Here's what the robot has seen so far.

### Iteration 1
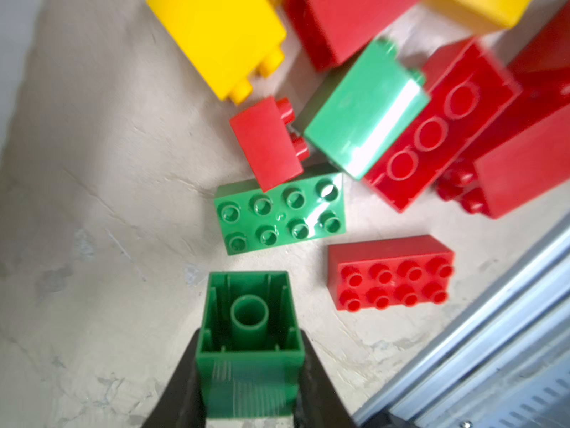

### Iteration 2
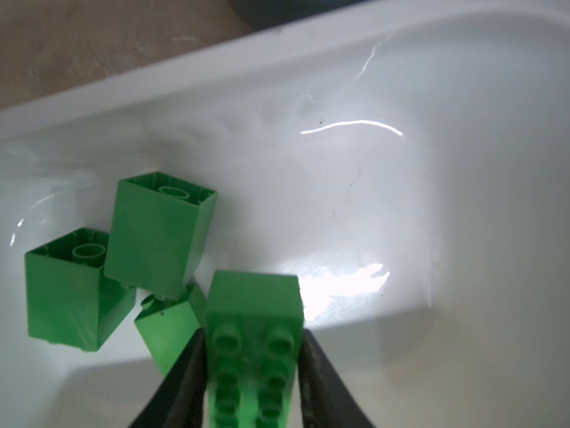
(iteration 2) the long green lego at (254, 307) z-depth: 0.075 m
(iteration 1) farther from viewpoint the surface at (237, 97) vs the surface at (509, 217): The surface at (509, 217)
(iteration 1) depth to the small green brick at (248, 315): 0.095 m
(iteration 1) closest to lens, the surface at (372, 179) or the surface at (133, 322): The surface at (372, 179)
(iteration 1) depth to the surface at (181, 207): 0.133 m
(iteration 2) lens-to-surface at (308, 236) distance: 0.126 m
